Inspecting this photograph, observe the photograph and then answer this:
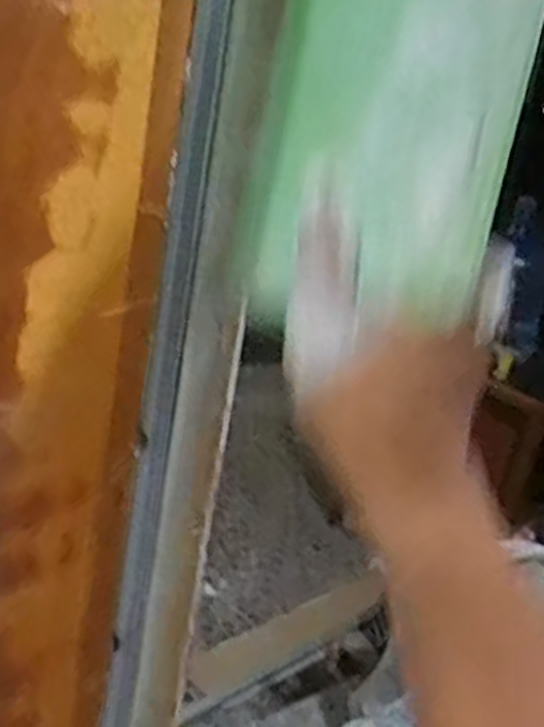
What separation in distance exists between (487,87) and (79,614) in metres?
0.239

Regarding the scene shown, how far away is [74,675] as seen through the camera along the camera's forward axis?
0.355 metres

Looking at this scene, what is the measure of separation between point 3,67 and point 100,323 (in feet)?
0.308

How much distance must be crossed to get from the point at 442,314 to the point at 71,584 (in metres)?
0.168

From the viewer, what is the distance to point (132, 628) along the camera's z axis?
1.429ft

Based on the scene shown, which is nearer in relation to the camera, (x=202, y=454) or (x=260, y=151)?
(x=260, y=151)

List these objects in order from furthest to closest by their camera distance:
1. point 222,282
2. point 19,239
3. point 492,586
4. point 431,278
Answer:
point 222,282
point 492,586
point 431,278
point 19,239

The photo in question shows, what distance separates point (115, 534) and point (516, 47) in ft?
0.735

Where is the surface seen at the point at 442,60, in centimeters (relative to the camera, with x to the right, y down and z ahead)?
(5.6, -10.0, 30.0)

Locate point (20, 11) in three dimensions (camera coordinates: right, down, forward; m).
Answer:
(-0.068, -0.095, 0.243)

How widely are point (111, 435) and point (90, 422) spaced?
0.57 inches

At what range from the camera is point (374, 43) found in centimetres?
32.4

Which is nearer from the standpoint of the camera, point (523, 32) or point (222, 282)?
point (523, 32)

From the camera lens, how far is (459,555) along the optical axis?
0.328m

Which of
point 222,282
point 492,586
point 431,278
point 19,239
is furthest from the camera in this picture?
point 222,282

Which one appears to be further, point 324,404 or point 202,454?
point 202,454

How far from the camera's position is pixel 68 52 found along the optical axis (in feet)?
0.853

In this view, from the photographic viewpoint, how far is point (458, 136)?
295mm

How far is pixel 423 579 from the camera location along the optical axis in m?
0.331

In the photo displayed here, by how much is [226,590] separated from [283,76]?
225.5 cm

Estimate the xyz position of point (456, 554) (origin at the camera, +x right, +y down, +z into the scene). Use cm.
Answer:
(6.6, 6.8, 32.8)

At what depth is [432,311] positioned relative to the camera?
0.309 m

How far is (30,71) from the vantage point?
0.251m
